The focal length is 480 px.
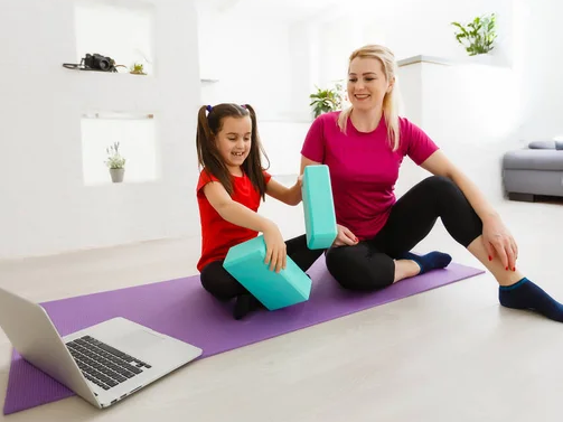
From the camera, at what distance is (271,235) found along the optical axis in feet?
4.27

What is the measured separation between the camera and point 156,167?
285 centimetres

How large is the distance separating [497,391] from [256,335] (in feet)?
1.96

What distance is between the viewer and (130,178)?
305 cm

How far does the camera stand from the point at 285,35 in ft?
24.7

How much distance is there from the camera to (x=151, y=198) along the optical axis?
109 inches

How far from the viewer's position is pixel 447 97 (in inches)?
144

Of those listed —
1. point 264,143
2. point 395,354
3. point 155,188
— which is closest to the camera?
point 395,354

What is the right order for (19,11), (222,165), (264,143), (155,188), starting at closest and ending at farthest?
(222,165)
(19,11)
(155,188)
(264,143)

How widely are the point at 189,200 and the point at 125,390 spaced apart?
6.41 feet

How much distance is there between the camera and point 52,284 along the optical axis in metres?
1.89

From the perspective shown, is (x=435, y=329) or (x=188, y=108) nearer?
(x=435, y=329)

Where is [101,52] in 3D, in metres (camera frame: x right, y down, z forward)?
(-1.83, -1.61, 4.77)

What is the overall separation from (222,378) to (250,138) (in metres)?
0.77

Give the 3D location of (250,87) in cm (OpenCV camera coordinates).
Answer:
(-48, -186, 720)

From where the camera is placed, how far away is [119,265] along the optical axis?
7.15 ft

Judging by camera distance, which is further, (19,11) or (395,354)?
(19,11)

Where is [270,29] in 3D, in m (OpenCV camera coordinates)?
(-0.17, -2.79, 7.35)

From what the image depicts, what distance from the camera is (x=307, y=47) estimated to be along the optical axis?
7.33m

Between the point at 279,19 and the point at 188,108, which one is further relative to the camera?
the point at 279,19

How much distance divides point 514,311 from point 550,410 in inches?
21.4

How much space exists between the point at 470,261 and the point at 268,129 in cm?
467

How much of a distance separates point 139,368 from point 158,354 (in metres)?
0.09
